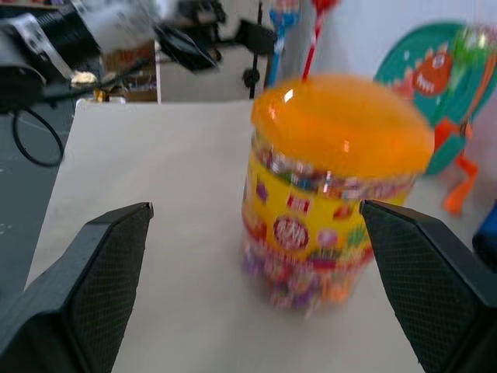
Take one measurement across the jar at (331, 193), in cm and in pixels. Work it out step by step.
Real size ~ 13.7 cm
Opposite edges: (245, 184), (403, 201)
Size in pixels = sqrt((403 - 245)**2 + (201 - 184)**2) = 159 px
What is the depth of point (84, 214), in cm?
38.7
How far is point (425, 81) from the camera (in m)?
0.568
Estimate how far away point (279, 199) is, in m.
0.255
